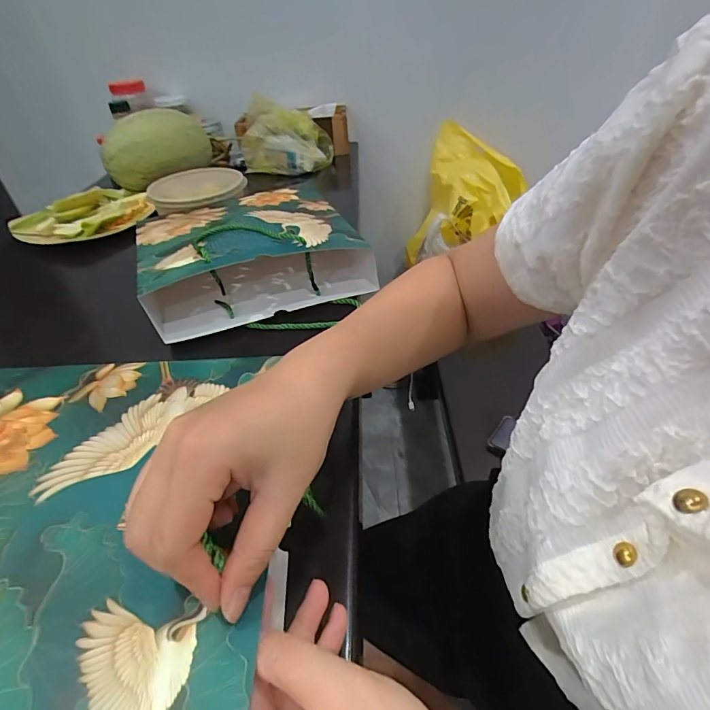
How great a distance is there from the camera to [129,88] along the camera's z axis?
3.027 feet

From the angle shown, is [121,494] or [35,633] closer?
[35,633]

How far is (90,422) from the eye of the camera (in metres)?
0.29

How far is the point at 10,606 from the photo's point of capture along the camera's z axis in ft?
0.66

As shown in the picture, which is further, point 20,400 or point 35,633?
point 20,400

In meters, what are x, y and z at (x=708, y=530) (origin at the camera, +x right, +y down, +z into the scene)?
(0.135, 0.067, 0.161)

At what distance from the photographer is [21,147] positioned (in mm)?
1105

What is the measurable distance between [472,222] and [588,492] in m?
0.89

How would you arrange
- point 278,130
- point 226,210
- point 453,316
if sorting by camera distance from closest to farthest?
point 453,316
point 226,210
point 278,130

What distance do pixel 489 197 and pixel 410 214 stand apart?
0.944 ft

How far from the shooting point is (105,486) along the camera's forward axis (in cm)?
25.3

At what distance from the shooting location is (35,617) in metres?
0.20

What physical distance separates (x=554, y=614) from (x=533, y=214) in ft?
0.81

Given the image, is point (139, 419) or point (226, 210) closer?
point (139, 419)

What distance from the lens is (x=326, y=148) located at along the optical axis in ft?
3.05

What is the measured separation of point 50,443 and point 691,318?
14.60 inches

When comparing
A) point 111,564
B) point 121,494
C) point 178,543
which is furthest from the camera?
point 121,494

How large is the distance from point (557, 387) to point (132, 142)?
2.569 feet

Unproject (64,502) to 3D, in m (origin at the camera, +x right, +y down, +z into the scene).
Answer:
(-0.170, 0.087, 0.246)

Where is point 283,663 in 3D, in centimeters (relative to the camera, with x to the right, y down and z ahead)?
(-3.0, 13.0, 17.8)

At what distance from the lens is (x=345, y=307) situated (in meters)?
0.49

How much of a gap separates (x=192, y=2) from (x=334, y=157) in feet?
1.31

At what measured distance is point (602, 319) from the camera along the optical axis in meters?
0.23
